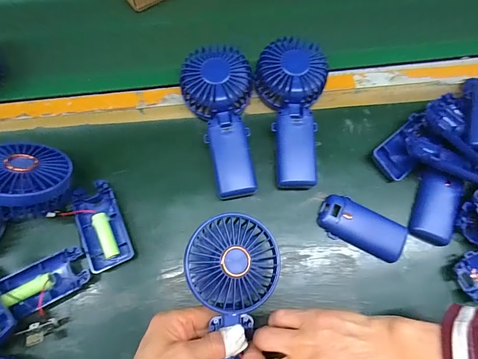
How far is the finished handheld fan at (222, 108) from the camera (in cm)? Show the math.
Edge pixels: (214, 45), (221, 199)
Actual span ≈ 17.7 cm
Span in the image = √((221 - 214)² + (199 - 45)²) = 154 px
Focal length ≈ 310 px
Depth = focal length × actual span / span in the image = 310 × 17.7 / 154 = 35.6 cm
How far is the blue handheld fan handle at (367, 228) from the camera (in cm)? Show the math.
Edge pixels: (320, 207), (403, 249)
Actual span ≈ 10.3 cm
Span in the image = √((403 - 320)² + (249 - 207)²) = 93 px
Depth = focal length × actual span / span in the image = 310 × 10.3 / 93 = 34.3 cm
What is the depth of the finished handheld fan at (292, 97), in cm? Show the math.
Edge pixels: (295, 37), (279, 188)
Actual span ≈ 17.6 cm
Span in the image = √((295 - 279)² + (188 - 37)²) = 152 px
Depth = focal length × actual span / span in the image = 310 × 17.6 / 152 = 35.9 cm
